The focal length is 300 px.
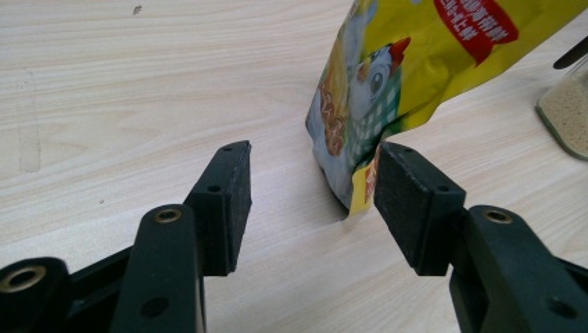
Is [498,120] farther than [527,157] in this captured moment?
Yes

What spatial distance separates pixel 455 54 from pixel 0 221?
209mm

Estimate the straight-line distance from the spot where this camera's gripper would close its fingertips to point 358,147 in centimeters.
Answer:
3.2

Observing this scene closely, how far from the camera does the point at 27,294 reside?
54 mm

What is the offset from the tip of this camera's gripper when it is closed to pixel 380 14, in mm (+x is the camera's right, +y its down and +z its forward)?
(28, -67, 18)

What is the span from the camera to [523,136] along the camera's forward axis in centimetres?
25.4

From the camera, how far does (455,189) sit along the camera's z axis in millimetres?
77

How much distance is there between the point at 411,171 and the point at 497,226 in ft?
0.08

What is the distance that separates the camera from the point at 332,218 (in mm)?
178

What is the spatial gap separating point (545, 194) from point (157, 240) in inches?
10.40

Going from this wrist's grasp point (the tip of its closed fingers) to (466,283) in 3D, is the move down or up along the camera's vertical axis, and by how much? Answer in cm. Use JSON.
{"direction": "down", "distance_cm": 2.6}

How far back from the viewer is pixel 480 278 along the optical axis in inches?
2.45

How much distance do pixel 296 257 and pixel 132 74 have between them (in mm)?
175

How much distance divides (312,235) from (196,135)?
9.8 centimetres

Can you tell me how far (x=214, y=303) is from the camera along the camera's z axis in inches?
5.59

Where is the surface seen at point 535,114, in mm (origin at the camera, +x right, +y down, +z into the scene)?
(223, -48, 276)

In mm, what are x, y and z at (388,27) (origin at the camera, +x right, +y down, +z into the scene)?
(40, -58, 125)

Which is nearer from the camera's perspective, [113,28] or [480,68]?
[480,68]

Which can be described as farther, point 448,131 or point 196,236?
point 448,131

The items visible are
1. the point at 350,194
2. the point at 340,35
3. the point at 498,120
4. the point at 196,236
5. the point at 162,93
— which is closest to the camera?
the point at 196,236

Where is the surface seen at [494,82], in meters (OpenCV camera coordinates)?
(0.198, -0.083, 0.295)

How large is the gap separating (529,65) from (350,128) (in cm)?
29.9

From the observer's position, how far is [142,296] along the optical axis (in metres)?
0.05

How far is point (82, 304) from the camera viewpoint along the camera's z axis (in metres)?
0.06

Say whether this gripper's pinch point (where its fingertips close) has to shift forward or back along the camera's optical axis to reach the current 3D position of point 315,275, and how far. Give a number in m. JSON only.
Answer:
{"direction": "forward", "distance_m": 0.046}

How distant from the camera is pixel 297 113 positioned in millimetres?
223

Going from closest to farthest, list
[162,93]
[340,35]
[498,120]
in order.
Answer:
[340,35], [162,93], [498,120]
